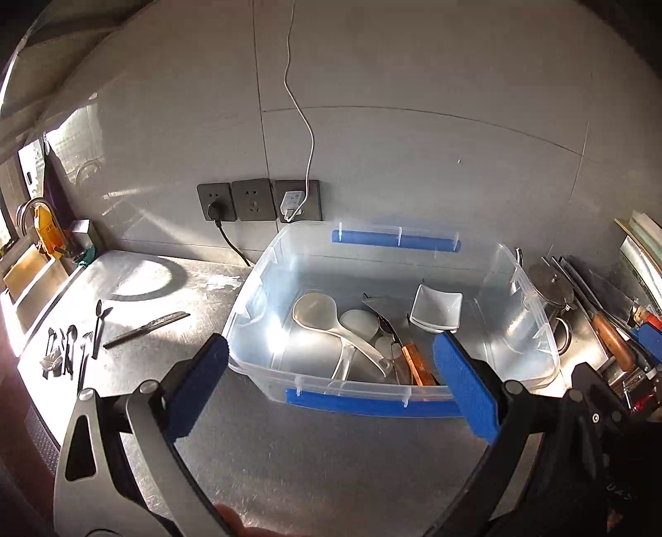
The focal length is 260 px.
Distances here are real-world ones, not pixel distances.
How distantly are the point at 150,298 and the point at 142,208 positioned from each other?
0.253 meters

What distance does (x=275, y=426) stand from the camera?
313mm

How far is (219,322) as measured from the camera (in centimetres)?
46.8

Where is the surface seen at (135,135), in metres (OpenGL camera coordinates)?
(-0.461, 0.315, -0.412)

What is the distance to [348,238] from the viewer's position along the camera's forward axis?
463 millimetres

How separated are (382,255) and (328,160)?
205 millimetres

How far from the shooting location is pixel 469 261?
1.476 ft

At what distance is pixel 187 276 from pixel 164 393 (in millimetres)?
608

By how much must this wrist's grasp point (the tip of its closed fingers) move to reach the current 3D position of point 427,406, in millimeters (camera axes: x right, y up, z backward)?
(100, -106, -89)

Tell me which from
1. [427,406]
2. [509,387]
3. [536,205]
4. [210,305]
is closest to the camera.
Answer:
[509,387]

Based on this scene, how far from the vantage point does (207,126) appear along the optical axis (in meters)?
0.387

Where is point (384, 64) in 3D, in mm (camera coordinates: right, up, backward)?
(79, 295, -275)

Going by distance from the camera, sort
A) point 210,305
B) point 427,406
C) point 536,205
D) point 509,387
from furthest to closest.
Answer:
point 210,305
point 536,205
point 427,406
point 509,387

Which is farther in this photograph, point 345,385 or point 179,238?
point 179,238

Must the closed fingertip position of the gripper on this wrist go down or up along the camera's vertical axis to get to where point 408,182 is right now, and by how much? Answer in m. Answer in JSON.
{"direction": "up", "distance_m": 0.178}

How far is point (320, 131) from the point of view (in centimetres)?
36.7

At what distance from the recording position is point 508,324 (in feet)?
1.118

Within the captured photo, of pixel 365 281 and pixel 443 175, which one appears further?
pixel 365 281

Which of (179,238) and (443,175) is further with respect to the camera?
(179,238)

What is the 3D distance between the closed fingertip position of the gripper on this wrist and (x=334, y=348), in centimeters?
29.8

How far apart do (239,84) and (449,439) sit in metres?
0.647

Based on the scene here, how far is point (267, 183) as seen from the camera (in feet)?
1.464

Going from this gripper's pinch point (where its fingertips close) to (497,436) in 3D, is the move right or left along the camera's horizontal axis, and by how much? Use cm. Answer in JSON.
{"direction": "right", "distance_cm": 4.8}

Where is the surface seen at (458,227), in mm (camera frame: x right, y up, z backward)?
(234, 74, -420)

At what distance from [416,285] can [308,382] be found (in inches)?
14.01

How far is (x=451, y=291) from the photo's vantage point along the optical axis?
50.4 cm

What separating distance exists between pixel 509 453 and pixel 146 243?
86.5 centimetres
